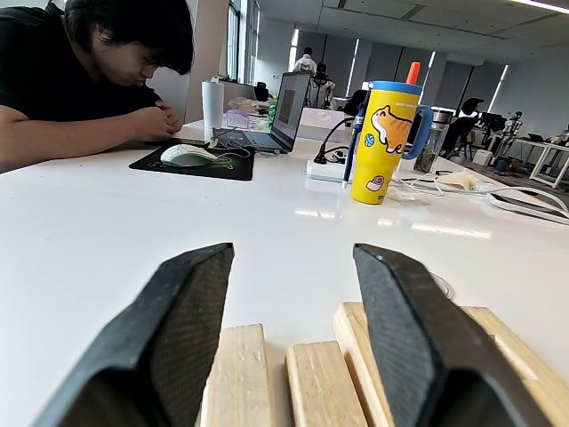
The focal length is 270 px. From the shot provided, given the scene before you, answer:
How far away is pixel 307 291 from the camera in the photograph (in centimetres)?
25.5

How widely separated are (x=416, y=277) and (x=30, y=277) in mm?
294

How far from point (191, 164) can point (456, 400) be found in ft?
2.019

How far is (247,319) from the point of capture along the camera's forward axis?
0.212 metres

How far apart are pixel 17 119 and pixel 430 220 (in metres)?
0.758

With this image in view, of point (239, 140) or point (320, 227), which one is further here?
point (239, 140)

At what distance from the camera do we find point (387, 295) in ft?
0.233

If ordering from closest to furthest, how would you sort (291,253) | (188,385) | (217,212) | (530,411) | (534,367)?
(530,411) < (188,385) < (534,367) < (291,253) < (217,212)

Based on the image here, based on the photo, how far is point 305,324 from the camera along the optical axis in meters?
0.216

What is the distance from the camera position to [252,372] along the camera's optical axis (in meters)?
0.152

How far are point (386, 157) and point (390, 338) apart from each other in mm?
469

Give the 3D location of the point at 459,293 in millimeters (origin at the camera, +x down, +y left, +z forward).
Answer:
(64, -179, 287)

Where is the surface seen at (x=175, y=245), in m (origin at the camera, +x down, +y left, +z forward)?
(0.014, 0.127, 0.299)

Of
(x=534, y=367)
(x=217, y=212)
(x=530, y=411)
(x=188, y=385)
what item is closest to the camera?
(x=530, y=411)

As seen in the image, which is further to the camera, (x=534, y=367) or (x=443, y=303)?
(x=534, y=367)

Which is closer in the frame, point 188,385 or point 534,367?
point 188,385

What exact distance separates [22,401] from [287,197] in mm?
411

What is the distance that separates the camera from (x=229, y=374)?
0.150 metres

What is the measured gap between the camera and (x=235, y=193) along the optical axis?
0.473m

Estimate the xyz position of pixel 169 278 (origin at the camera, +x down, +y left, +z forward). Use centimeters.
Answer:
(1.2, 3.0, 6.8)

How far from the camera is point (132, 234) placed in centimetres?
30.7

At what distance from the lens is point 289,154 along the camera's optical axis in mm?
874

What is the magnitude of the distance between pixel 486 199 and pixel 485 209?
0.103 meters
